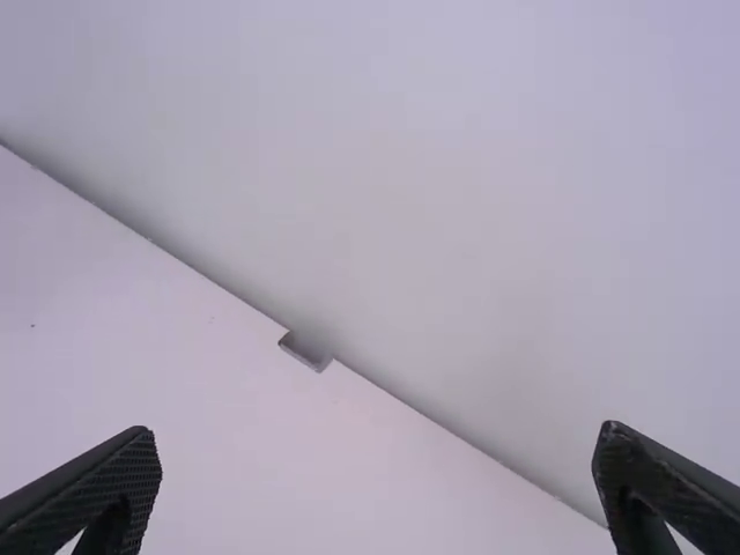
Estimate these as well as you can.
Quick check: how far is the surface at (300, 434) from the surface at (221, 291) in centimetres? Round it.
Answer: My estimate is 22 cm.
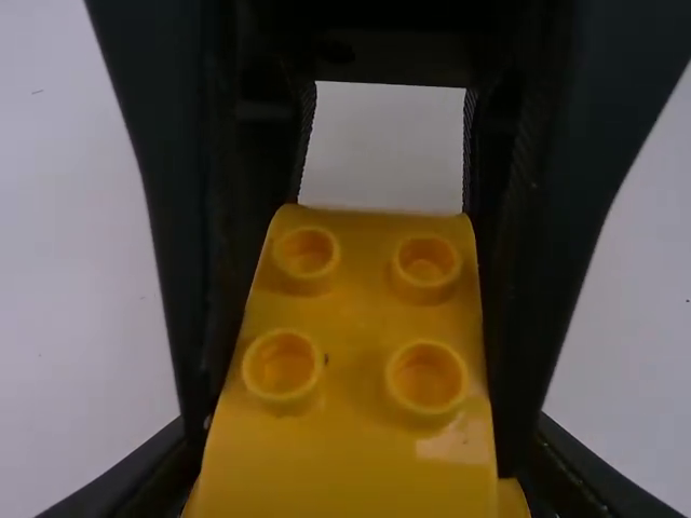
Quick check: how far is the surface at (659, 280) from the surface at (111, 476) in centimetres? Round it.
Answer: My estimate is 15 cm.
